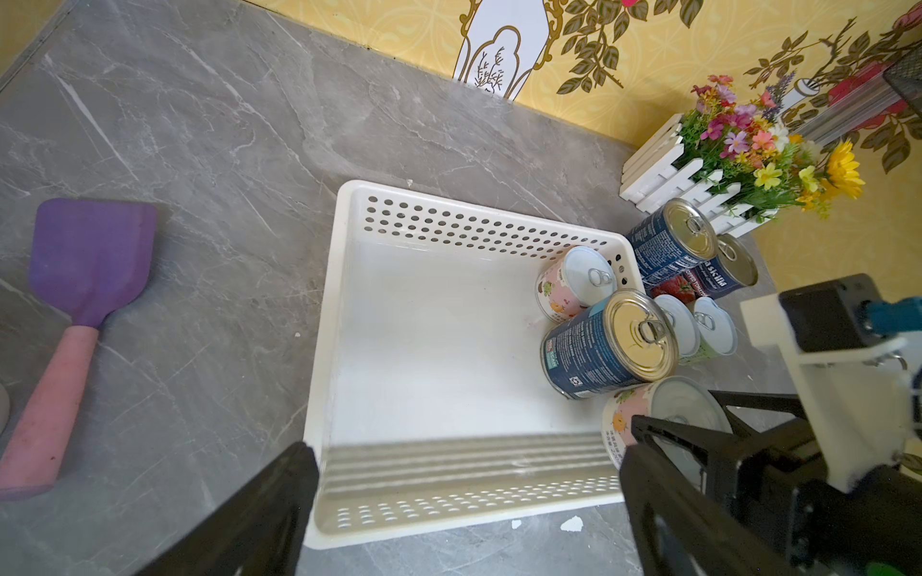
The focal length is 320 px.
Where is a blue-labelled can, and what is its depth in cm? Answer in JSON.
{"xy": [612, 349], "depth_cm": 29.1}
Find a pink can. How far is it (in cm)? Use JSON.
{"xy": [577, 281], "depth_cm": 37.2}
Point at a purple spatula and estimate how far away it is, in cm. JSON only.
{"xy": [94, 238], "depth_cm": 26.5}
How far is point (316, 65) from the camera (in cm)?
44.4
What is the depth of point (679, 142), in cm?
48.2
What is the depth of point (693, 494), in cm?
7.2
